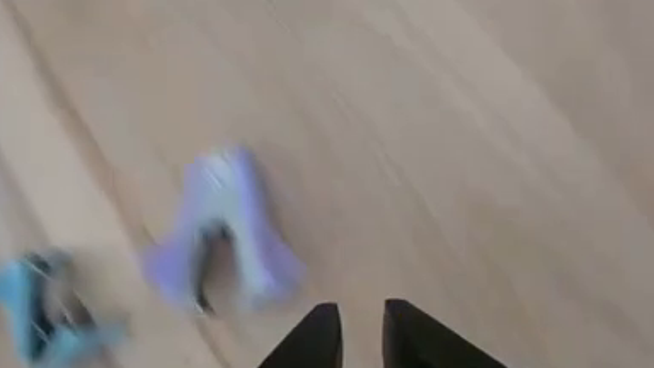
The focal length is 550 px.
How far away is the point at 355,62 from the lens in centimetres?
18.4

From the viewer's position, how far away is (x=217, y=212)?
18.9 centimetres

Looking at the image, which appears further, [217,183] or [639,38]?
[217,183]

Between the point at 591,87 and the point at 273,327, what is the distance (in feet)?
0.412

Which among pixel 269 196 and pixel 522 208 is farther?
pixel 269 196

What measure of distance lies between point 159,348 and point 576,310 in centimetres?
15.1

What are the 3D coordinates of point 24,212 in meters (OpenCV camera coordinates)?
(-0.137, 0.013, 0.243)

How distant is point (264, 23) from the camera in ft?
0.649

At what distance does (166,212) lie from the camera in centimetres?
21.2

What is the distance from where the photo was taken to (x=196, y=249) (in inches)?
7.28

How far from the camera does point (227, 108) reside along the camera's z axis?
203 millimetres

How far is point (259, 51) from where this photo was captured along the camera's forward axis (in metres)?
0.198

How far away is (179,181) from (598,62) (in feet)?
0.477

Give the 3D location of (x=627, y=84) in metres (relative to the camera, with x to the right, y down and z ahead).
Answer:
(0.081, -0.027, 0.154)

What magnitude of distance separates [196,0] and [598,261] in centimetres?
16.3

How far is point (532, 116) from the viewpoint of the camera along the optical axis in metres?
0.163

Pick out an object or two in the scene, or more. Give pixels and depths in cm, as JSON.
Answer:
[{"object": "lavender stapler remover", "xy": [220, 195], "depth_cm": 18.9}]

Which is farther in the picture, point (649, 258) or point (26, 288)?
point (26, 288)
